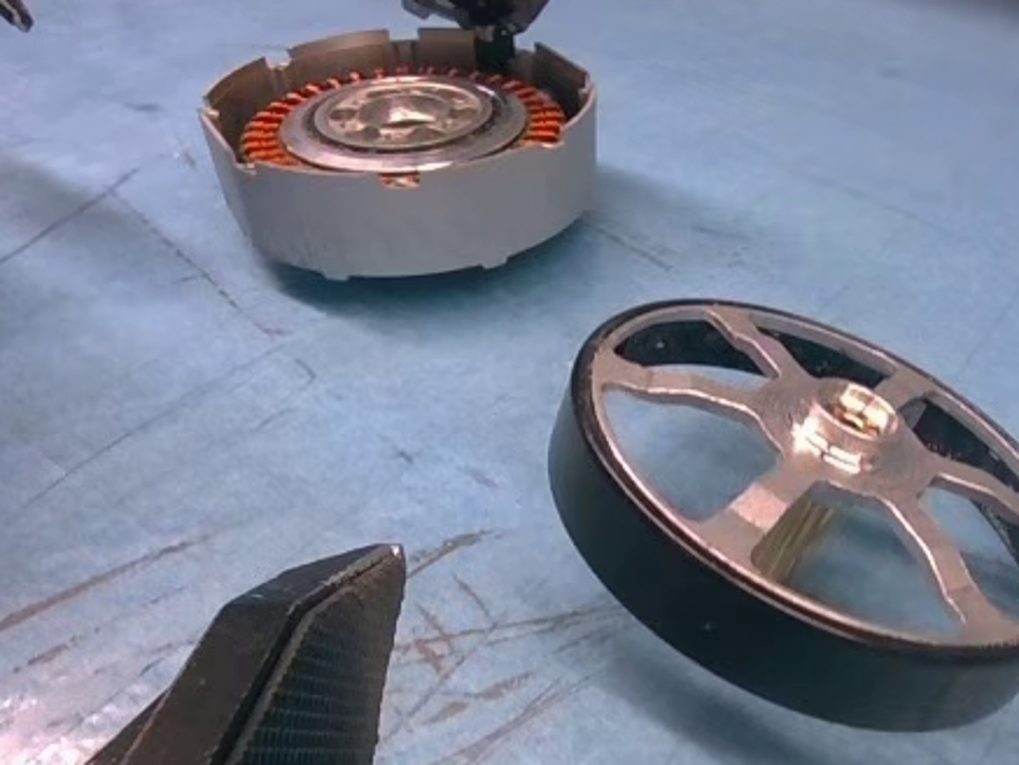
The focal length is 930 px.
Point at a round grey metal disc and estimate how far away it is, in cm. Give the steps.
Location: (404, 122)
Opposite edges: (285, 123), (525, 123)
Apparent size = 525 − 285 = 240 px
True size ≈ 6.1 cm
Depth = focal length × true size ÷ apparent size = 930 × 6.1 ÷ 240 = 23.6 cm
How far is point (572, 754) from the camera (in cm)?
13.5
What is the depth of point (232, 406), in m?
0.19
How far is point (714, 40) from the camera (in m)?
0.38
